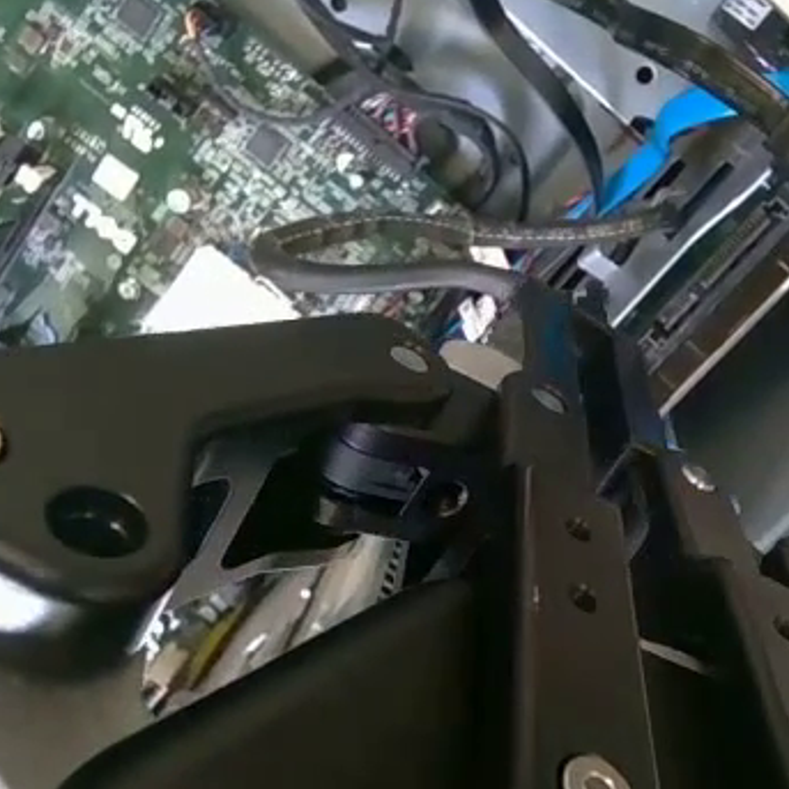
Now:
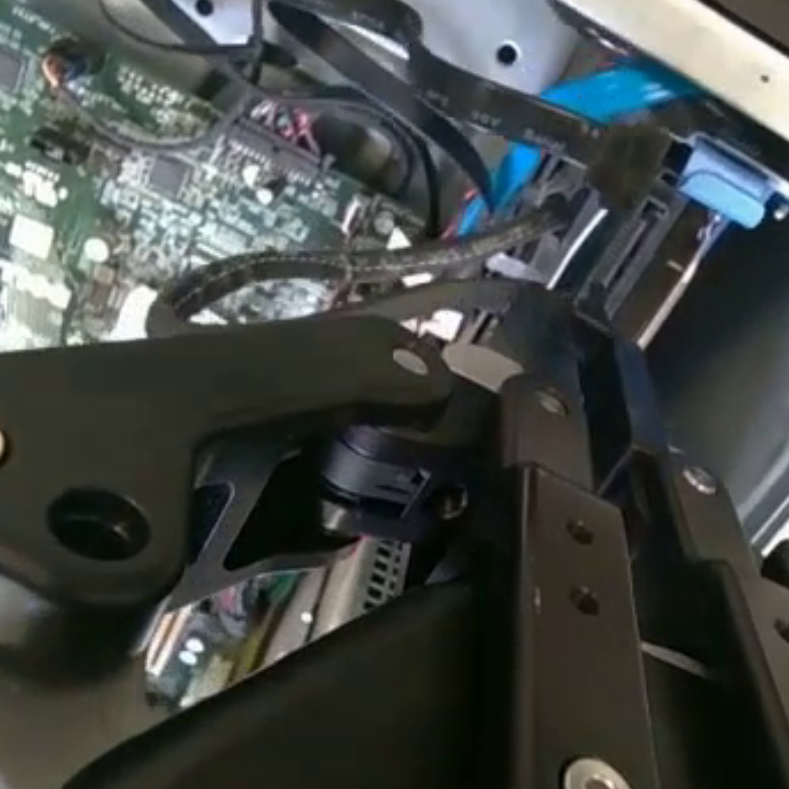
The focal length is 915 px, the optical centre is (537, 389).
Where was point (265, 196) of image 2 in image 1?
[355, 182]
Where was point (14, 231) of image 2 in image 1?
[100, 169]
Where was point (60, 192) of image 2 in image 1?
[157, 140]
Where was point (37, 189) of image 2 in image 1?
[135, 134]
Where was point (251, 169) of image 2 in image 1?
[346, 156]
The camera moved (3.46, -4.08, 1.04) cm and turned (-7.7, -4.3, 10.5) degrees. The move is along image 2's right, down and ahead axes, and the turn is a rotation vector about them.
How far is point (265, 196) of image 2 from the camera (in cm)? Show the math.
In image 1: (355, 182)
Lens distortion: small
With the camera's turn undone = (355, 182) rotated by (7.7, 4.3, -10.5) degrees = (373, 84)
Disparity in y = 84 − 196 = -112 px
Pixels from centre = 84 − 389 = -305 px
Depth = (focal length × move down − pixels from centre × move ahead) ÷ disparity = (915 × (-4.08) − (-305) × 1.04) ÷ (-112) = (-3733.2 − (-317.2)) ÷ (-112) = -3416 ÷ (-112) = 30.5 cm
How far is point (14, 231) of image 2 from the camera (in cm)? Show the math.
In image 1: (100, 169)
Lens distortion: small
With the camera's turn undone = (100, 169) rotated by (7.7, 4.3, -10.5) degrees = (124, 124)
Disparity in x = 124 − 14 = 110 px
Pixels from centre = 124 − 537 = -413 px
Depth = (focal length × move right − pixels from centre × move ahead) ÷ disparity = (915 × 3.46 − (-413) × 1.04) ÷ 110 = (3165.9 − (-429.52)) ÷ 110 = 3595.42 ÷ 110 = 32.7 cm
